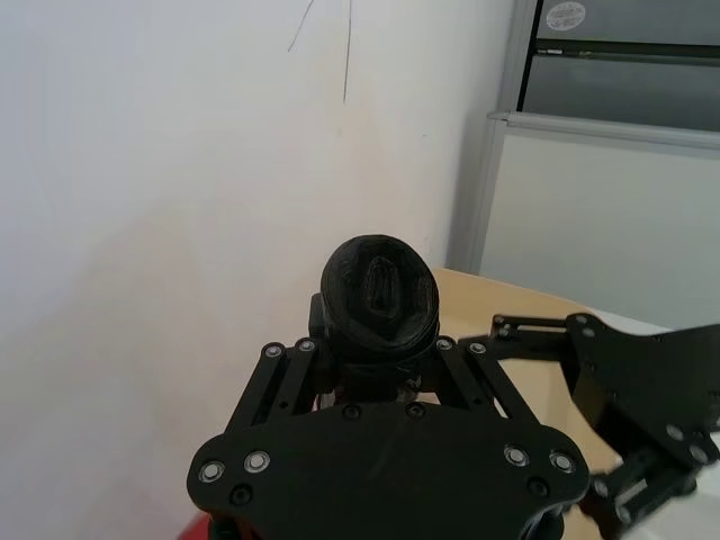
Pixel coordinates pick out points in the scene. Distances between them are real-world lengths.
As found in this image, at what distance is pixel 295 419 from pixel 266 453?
1.2 cm

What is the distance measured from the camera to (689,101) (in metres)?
0.838

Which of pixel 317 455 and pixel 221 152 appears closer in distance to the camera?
pixel 317 455

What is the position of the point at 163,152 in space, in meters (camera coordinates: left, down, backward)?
(0.087, -0.053, -0.197)

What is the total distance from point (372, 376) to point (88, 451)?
0.155 metres

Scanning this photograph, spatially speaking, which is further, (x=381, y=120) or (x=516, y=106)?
(x=516, y=106)

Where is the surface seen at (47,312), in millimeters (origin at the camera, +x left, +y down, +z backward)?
(123, 16, -173)

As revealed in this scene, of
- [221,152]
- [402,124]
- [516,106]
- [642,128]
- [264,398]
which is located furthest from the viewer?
[516,106]

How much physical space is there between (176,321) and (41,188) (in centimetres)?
10.3

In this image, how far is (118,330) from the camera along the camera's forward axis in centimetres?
20.8

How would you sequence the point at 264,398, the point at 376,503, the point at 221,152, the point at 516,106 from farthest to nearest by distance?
1. the point at 516,106
2. the point at 221,152
3. the point at 264,398
4. the point at 376,503

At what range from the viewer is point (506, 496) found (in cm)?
8.8

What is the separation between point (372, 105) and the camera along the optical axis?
37.0cm

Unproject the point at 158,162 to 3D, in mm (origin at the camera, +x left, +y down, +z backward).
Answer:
(90, -49, -196)

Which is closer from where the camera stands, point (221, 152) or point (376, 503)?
point (376, 503)

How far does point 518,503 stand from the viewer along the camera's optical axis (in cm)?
8.7

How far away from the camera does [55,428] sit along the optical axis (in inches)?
7.47

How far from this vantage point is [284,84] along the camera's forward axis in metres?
0.257

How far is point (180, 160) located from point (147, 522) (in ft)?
0.706

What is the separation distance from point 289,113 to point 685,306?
0.698 m

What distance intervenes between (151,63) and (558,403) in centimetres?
45.6

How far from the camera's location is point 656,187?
0.639m

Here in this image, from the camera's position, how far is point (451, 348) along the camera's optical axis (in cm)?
15.3
